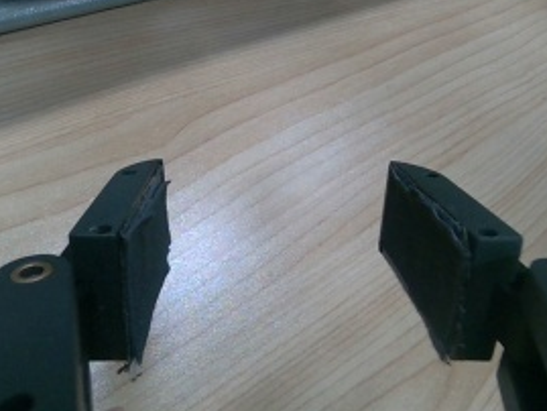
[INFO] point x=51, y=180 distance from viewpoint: 14.6 centimeters
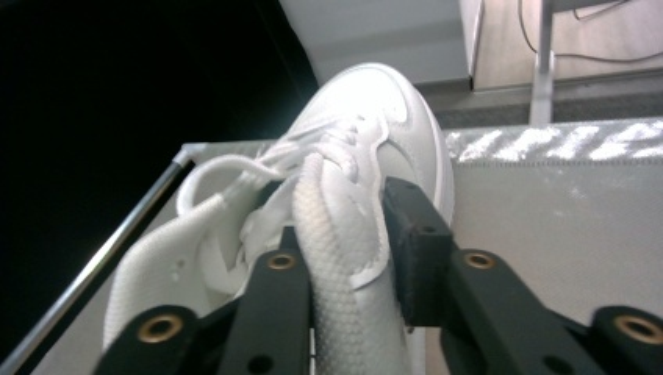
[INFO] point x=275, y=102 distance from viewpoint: 133.3 centimeters
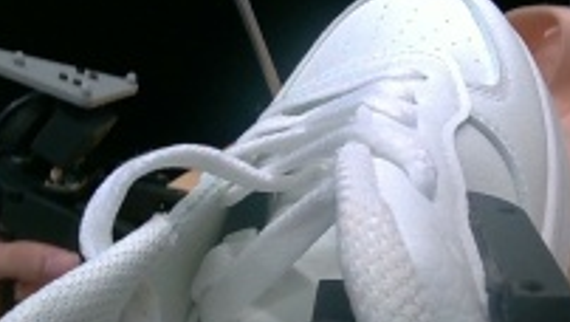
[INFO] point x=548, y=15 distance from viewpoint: 42.7 centimeters
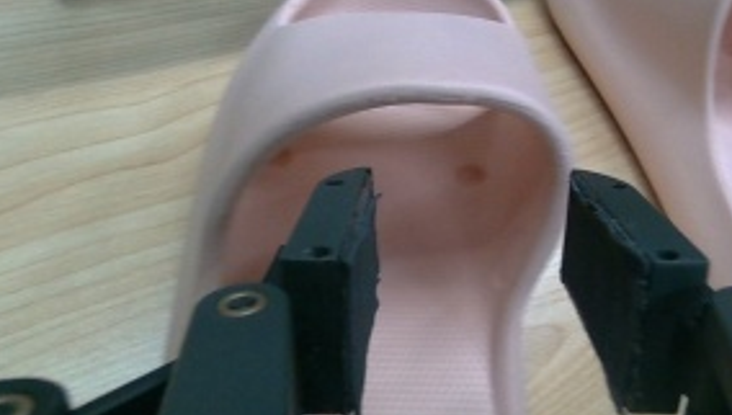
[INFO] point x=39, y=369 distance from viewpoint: 15.6 centimeters
